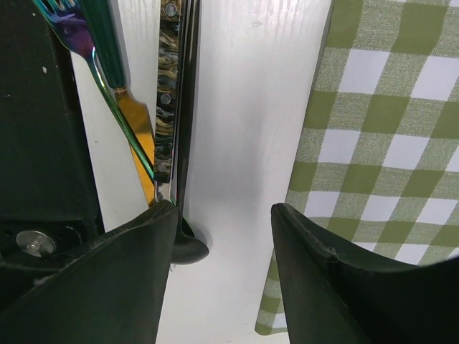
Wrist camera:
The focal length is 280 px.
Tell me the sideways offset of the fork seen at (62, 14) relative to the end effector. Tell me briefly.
Close to 8.3 cm to the left.
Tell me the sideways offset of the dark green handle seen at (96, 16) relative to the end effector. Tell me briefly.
Close to 6.3 cm to the left.
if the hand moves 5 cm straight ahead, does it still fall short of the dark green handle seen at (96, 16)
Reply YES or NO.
YES
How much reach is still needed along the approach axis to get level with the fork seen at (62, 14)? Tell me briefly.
Approx. 7.3 cm.
